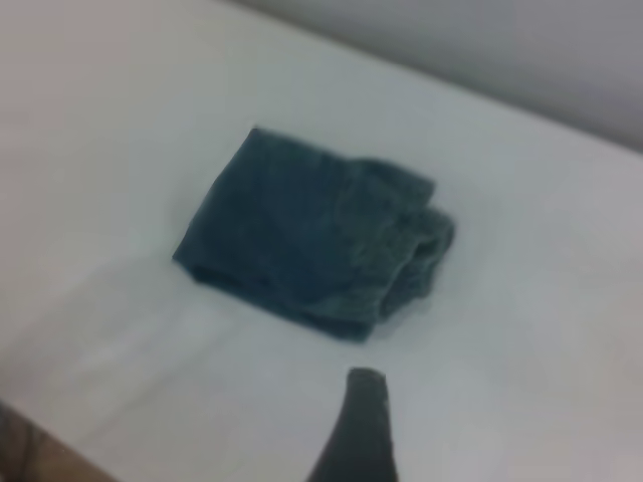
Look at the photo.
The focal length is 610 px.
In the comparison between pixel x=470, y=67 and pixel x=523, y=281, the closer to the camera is pixel x=523, y=281.
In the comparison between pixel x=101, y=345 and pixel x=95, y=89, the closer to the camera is pixel x=101, y=345.
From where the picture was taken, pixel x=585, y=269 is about 66cm away.
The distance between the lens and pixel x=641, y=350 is 61cm.
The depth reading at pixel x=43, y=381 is 67cm.
